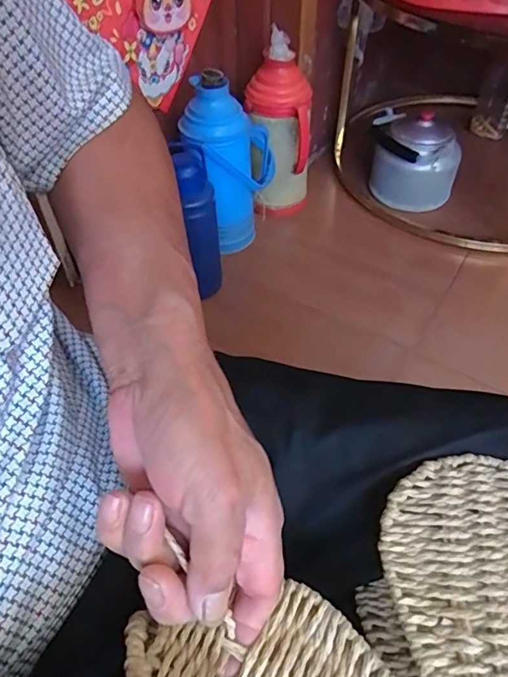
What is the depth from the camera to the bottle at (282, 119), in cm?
117.4
